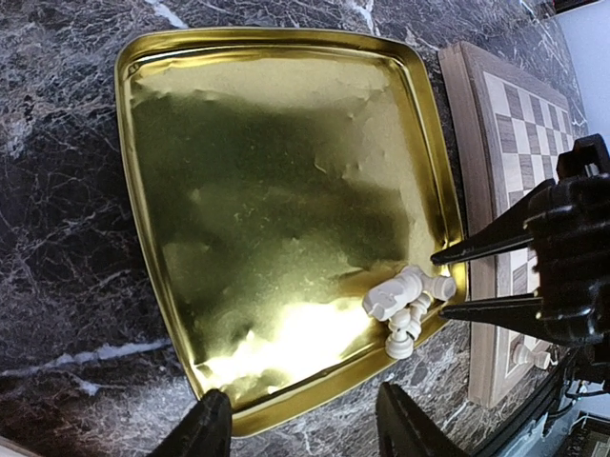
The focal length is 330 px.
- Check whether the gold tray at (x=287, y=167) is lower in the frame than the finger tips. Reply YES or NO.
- NO.
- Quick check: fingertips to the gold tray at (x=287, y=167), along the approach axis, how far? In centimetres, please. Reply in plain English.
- Along the tool axis, the gold tray at (x=287, y=167) sits beyond the tool tip by 8.3 centimetres.
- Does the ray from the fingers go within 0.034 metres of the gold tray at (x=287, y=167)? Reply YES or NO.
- NO
